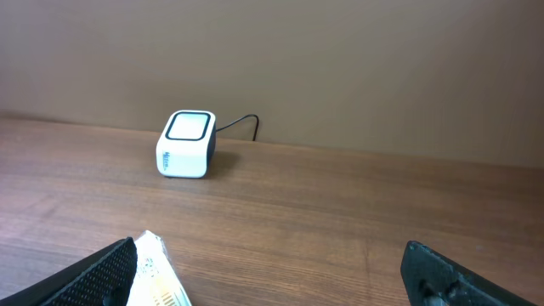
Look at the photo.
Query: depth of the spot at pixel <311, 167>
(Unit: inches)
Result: 21.4 inches
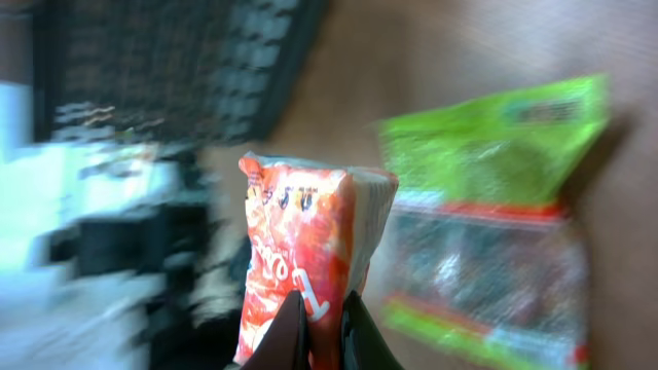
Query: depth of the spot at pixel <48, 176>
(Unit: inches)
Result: 91.6 inches
